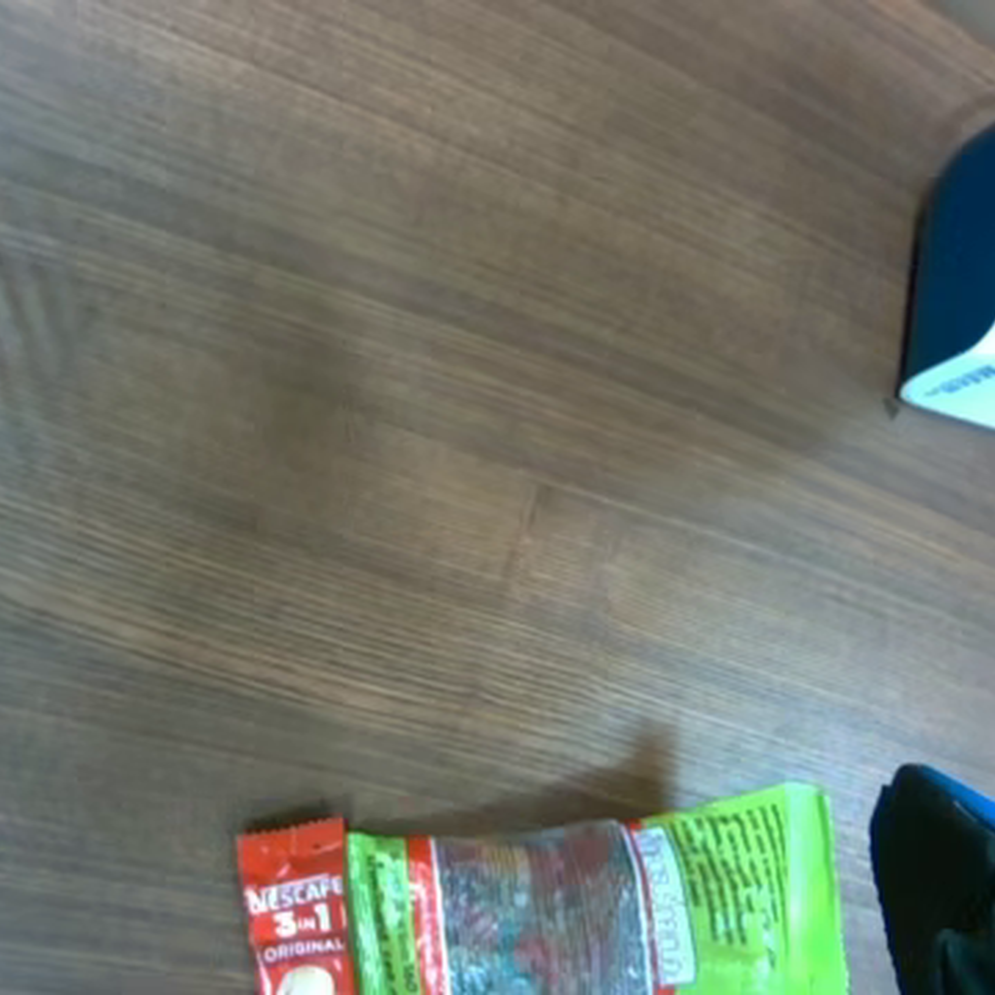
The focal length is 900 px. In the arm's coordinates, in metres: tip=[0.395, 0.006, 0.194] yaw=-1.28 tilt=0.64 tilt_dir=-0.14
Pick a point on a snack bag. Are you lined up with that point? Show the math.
Snack bag: pixel (673, 902)
Where the gripper would land, going straight down: (239, 674)
Offset right in the image ≈ 0.134 m
Offset up in the image ≈ -0.071 m
Image right, in the arm's axes = (cos(yaw), sin(yaw)) = (cos(-1.28), sin(-1.28)) = (0.287, -0.958)
Image up, in the arm's axes = (-sin(yaw), cos(yaw)) = (0.958, 0.287)
Move = offset right × image right + offset up × image up = 0.134 × (0.287, -0.958) + (-0.071) × (0.958, 0.287) = (-0.030, -0.149) m
New position = tip + move = (0.395, 0.006) + (-0.030, -0.149) = (0.365, -0.143) m
Distance to move = √((-0.030)² + (-0.149)²) = 0.152 m
Lined up (within 0.02 m)? 0.152 ≥ 0.02, so no
